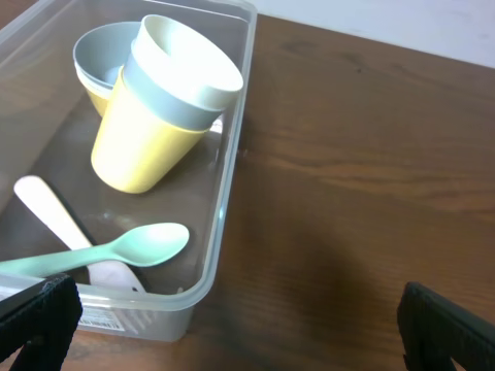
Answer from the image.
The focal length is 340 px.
Ignoring left-right and up-down, how far ahead of the fingers along the tool axis is the yellow cup located at (141, 144)? Answer: 15 cm.
Horizontal alignment with the teal spoon located at (151, 243) requires moving which way, left or right? Answer: Left.
How far to the left or right of where the gripper is pointing is the yellow cup located at (141, 144)? Answer: 7 cm to the left.
How far to go forward till I'm level with the teal spoon located at (151, 243)? Answer: 14 cm.
